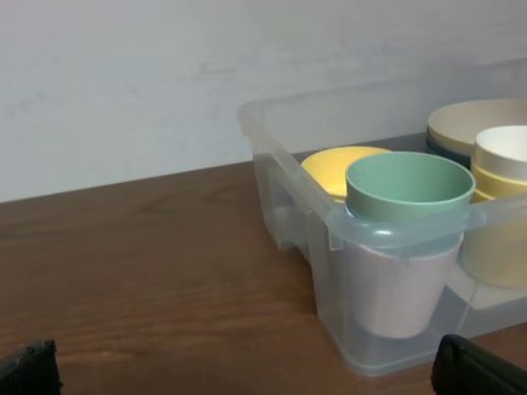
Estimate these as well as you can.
> Which way must you shift to be aligned with the white bowl at x=459, y=120: left or right?
right
> Which way must you shift to be aligned with the container at x=373, y=114: left or right?
right
> Which way must you shift to be aligned with the yellow bowl at x=327, y=162: left or right?
right
> How deep is the white bowl at x=459, y=120 relative to the fingertips, in the gripper's pointing direction, in cm?
37.1
> How far ahead, along the approach direction, is the yellow bowl at x=327, y=162 from the gripper fingers, in cm?
34.1
> Along the gripper's pointing direction, how far is the fingertip plane from the container at x=373, y=114, in cm?
38.4
